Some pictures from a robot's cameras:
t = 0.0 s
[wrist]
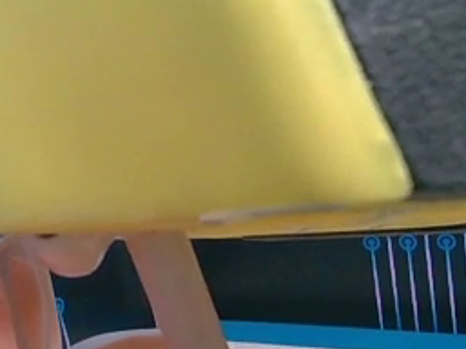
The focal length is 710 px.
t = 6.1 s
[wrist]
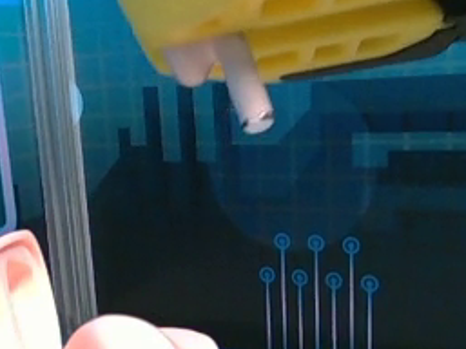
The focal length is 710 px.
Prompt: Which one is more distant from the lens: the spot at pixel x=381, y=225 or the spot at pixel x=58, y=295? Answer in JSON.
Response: {"result": "spot at pixel x=58, y=295"}

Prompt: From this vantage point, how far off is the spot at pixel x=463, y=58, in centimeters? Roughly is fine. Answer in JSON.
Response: {"result_cm": 66}

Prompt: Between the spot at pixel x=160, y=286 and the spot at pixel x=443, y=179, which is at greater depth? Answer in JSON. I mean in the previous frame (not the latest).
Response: {"result": "spot at pixel x=160, y=286"}

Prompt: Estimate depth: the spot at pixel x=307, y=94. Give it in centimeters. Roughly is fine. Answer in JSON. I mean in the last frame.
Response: {"result_cm": 72}

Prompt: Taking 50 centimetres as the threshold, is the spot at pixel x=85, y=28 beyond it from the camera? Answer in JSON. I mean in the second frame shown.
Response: {"result": true}

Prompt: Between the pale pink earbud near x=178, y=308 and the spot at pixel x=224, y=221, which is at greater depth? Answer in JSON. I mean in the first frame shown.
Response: {"result": "pale pink earbud near x=178, y=308"}

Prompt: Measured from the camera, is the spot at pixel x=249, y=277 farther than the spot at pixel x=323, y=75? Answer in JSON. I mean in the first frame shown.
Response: {"result": true}

